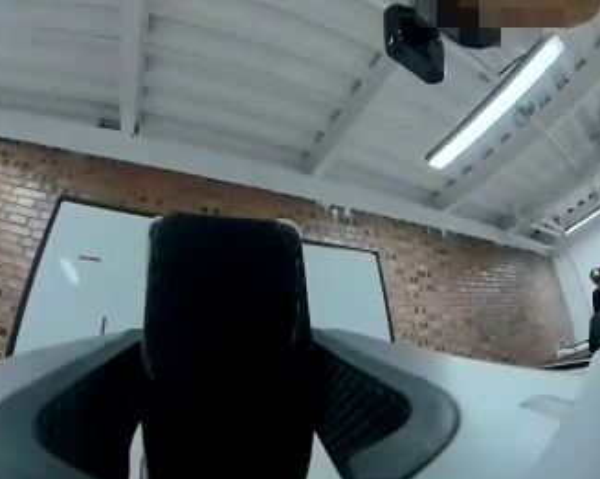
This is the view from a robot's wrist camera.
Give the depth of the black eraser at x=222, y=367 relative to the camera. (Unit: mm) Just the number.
84
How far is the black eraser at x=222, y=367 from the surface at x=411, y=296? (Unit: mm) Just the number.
2381
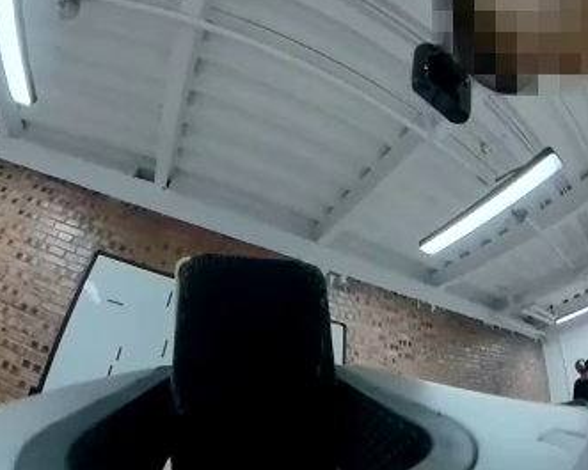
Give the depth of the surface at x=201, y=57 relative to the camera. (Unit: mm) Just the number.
1400
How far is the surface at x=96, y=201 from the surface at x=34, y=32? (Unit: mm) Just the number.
1338
